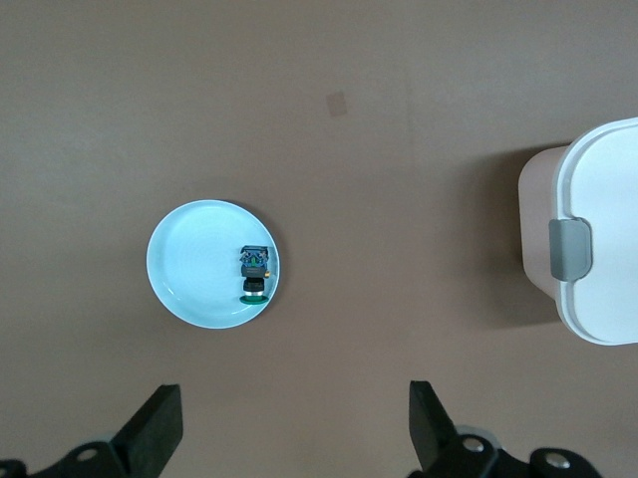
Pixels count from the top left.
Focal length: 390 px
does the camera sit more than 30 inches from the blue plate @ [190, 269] no
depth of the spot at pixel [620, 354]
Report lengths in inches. 22.7 inches
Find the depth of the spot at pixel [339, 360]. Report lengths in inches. 22.8 inches
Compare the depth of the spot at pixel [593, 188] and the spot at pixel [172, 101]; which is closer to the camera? the spot at pixel [593, 188]
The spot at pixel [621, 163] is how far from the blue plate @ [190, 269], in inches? 20.5 inches
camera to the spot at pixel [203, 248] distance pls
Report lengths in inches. 21.4 inches
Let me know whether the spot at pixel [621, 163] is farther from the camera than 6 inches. yes
